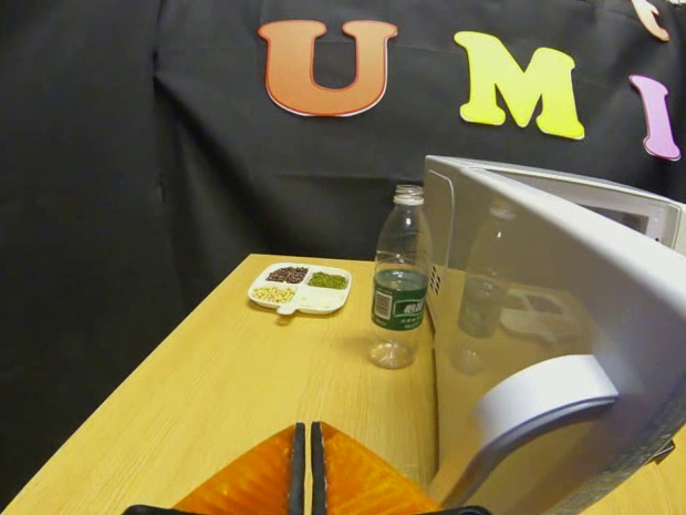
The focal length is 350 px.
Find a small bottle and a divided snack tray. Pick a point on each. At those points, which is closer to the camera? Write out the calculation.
Small bottle: pixel (399, 273), depth ≈ 34.7 cm
Divided snack tray: pixel (321, 300), depth ≈ 51.7 cm
Depths: 34.7 < 51.7
Answer: small bottle
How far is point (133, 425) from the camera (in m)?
0.277
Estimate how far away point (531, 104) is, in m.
0.644
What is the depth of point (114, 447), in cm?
24.5
